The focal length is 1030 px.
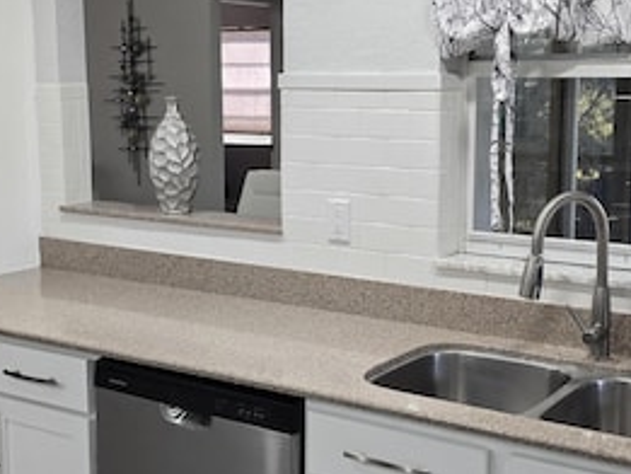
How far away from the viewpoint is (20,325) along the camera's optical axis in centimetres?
269

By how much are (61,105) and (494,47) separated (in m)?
1.55

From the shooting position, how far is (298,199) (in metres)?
2.93

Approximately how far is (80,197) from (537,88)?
1632 millimetres

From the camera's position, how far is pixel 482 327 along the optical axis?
263 centimetres

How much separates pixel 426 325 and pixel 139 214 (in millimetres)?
1102

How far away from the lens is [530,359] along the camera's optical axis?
7.95 feet

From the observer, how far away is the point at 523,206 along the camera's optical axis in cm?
276

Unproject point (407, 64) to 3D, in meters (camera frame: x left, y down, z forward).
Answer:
(-0.24, -0.45, 2.69)

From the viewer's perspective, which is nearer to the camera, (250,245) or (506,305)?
(506,305)

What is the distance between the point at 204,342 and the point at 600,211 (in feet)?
3.27

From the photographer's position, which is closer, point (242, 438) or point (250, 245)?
point (242, 438)

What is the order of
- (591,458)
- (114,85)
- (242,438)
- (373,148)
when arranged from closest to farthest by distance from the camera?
1. (591,458)
2. (242,438)
3. (373,148)
4. (114,85)

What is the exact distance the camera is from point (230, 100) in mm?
6385

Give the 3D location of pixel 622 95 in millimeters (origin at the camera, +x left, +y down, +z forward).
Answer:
(-780, -360, 2612)

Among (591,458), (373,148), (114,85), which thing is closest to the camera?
(591,458)

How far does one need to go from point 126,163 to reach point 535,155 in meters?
3.57

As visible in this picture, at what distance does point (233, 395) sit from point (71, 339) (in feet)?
1.65

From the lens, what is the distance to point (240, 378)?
226 centimetres

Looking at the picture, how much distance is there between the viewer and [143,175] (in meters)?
5.88

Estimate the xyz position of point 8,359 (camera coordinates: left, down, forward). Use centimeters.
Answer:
(81, 32, 270)

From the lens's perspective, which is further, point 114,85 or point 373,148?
point 114,85

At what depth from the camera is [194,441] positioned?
236cm
